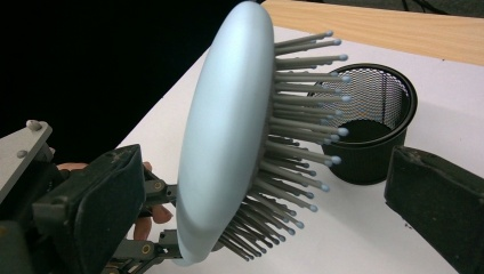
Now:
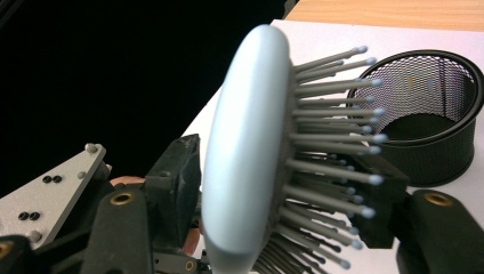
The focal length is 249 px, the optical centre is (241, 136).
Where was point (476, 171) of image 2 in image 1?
hidden
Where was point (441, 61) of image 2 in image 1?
[384, 74]
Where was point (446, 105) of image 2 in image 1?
[385, 114]
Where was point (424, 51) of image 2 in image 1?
[371, 65]
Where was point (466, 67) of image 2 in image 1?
[403, 83]
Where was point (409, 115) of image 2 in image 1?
[355, 121]
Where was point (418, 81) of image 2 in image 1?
[364, 91]
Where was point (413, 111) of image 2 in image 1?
[359, 117]
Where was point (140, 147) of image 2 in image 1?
[84, 138]
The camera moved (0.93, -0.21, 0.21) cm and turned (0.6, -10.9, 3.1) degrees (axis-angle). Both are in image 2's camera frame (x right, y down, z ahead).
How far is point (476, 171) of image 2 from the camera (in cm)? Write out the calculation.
In image 1: hidden, so can't triangulate
Depth by eye ≈ 22.1 cm
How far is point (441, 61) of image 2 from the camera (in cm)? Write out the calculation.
In image 1: (384, 74)
Lens distortion: small
Corrected for the turn = (384, 74) rotated by (-0.6, 10.9, -3.1) degrees = (451, 58)
Disparity in x = 451 - 441 = 10 px
Pixels from centre = 451 - 241 = 210 px
Depth = (focal length · move right - pixels from centre · move ahead) / disparity = (249 · 0.93 - 210 · 0.21) / 10 = (231.57 - 44.1) / 10 = 187.47 / 10 = 18.7 cm
